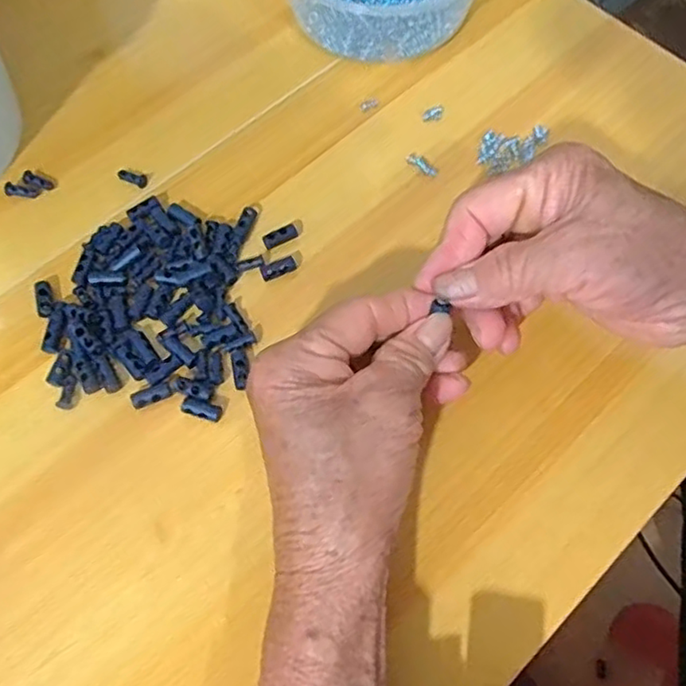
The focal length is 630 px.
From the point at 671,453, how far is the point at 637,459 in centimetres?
1.8

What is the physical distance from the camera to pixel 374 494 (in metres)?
0.22

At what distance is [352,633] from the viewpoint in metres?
0.21

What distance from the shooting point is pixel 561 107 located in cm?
36.9

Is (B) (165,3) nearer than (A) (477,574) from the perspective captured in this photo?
No

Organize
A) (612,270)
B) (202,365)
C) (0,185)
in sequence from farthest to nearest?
(0,185) → (202,365) → (612,270)

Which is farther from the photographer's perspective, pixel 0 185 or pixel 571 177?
pixel 0 185

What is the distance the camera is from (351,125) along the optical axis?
1.186 ft

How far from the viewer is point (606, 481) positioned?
0.927 ft

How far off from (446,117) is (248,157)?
0.12 m

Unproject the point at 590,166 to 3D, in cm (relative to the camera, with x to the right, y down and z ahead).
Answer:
(9.6, -6.9, 24.7)

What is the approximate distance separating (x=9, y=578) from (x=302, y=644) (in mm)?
143

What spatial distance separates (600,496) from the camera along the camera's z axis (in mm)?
280

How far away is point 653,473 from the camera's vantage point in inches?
11.33

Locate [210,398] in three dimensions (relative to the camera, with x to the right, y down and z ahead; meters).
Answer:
(-0.062, 0.026, 0.294)

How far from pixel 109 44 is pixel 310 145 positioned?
0.15 meters

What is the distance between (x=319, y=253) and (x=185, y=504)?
0.466 ft

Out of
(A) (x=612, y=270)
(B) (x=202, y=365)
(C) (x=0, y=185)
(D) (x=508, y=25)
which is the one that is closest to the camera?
(A) (x=612, y=270)

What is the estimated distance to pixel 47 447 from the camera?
29.0 centimetres

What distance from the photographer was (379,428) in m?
0.23

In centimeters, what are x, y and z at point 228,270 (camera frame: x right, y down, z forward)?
(-5.8, -3.7, 32.2)

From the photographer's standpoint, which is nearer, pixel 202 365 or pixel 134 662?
pixel 134 662

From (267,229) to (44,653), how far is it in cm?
21.7
